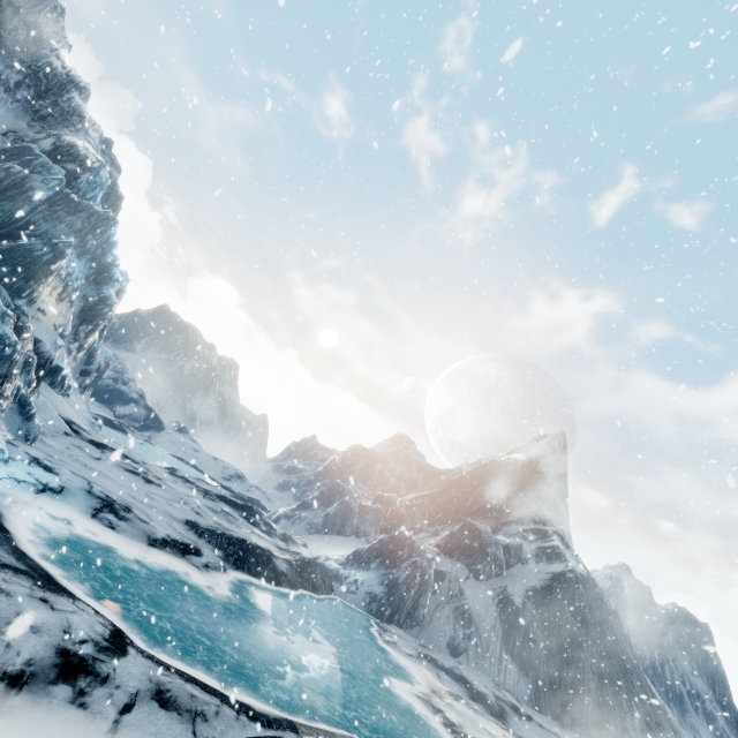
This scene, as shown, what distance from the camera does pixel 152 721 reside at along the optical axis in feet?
17.6

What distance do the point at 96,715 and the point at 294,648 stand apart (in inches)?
340

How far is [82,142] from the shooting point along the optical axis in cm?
3102

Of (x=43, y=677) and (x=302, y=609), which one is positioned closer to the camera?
(x=43, y=677)

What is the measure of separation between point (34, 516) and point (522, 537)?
138 ft

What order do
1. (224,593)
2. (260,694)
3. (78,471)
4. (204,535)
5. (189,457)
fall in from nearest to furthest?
(260,694) → (224,593) → (78,471) → (204,535) → (189,457)

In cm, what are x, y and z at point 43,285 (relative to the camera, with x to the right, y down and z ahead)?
(-2166, -556, 2453)

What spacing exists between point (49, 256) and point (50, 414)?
11.4 meters

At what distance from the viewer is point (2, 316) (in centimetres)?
1429

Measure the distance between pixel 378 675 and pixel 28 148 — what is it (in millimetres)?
39498

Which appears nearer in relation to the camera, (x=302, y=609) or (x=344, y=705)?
(x=344, y=705)

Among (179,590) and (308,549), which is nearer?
(179,590)

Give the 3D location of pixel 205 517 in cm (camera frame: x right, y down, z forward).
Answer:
(-891, 809, 2016)

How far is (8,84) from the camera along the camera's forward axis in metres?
28.2

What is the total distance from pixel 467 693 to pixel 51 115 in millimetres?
50076

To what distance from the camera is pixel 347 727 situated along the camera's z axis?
923 cm

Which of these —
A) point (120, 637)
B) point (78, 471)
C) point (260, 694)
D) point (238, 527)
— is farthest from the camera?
point (238, 527)

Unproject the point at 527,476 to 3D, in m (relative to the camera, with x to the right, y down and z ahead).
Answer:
(23.15, 15.74, 53.88)

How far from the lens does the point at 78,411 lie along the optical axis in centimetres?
2652

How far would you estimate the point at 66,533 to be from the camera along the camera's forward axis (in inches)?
396

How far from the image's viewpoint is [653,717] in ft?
83.6

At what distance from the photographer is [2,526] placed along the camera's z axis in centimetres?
807

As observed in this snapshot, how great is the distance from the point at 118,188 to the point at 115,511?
45.5 meters
